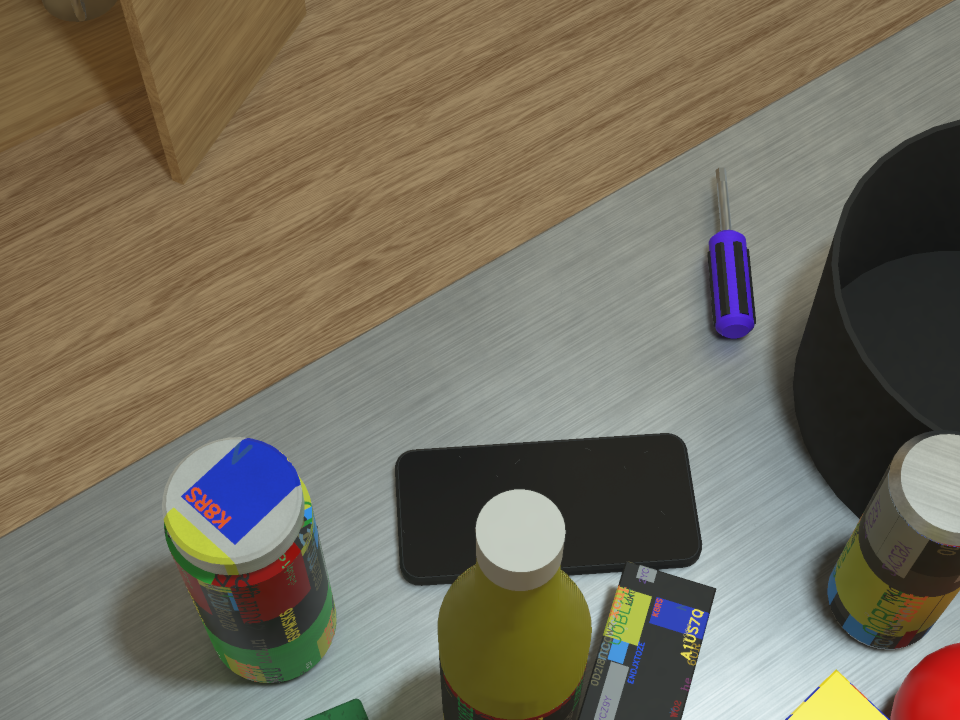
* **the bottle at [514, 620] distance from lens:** 0.532 m
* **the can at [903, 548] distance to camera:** 0.628 m
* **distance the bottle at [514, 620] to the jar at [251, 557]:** 0.116 m
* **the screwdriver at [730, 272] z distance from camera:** 0.803 m
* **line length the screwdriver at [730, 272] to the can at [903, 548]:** 0.220 m
